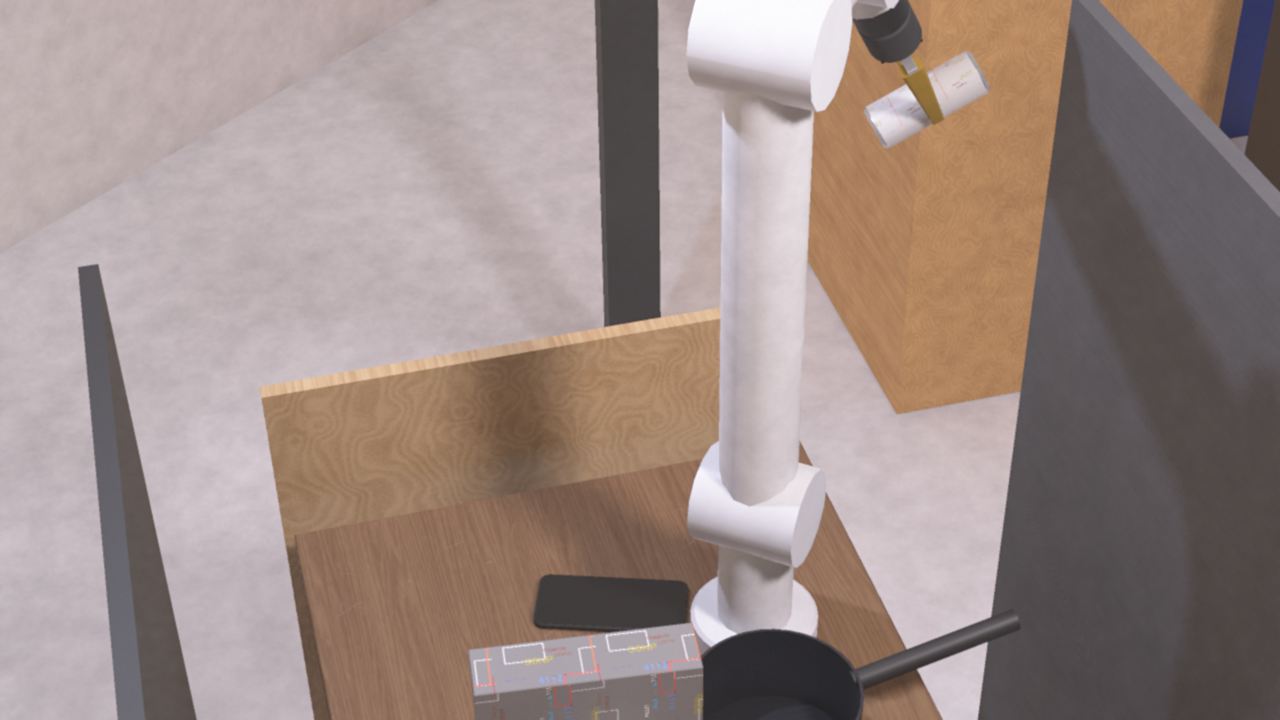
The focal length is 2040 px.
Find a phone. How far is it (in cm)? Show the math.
Position in the image: (608, 603)
Opposite edges: (536, 601), (686, 608)
Span in pixels = sqrt((686 - 536)^2 + (608 - 601)^2) = 150 px
True span: about 16.0 cm
Depth = focal length * true span / span in pixels = 2040 * 16.0 / 150 = 217.6 cm
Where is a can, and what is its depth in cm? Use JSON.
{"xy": [948, 91], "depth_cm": 224.4}
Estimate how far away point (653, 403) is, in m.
2.348
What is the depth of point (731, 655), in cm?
201.6
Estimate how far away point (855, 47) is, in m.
3.633
